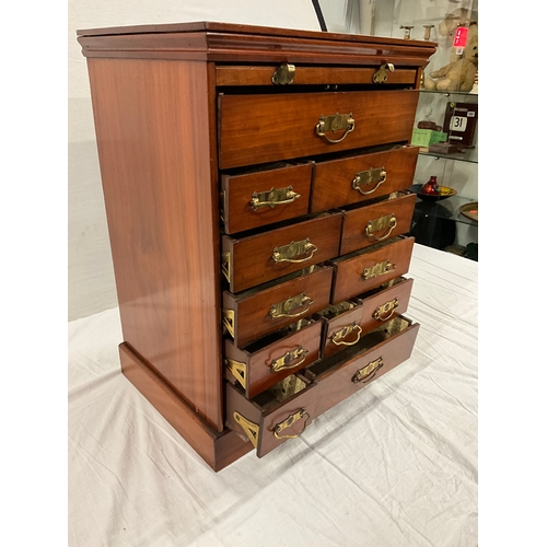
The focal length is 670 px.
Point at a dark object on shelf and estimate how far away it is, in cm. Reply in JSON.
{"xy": [461, 123], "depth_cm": 189.8}
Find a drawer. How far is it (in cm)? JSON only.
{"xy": [311, 124], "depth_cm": 100.6}
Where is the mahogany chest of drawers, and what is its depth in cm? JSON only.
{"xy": [255, 220], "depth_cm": 98.1}
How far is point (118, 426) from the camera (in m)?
1.170
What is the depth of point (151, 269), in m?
1.108
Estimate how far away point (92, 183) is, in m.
1.360
